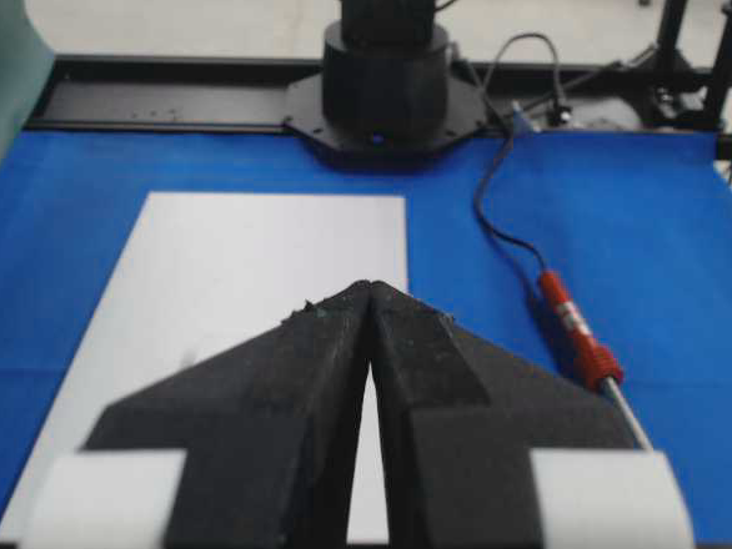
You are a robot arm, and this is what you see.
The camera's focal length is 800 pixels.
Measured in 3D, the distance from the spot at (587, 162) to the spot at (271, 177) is 29.3 cm.
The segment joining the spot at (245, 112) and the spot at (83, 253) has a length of 25.5 cm.
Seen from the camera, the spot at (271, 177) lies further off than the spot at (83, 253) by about 9.8 cm.
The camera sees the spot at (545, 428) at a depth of 7.4 cm.
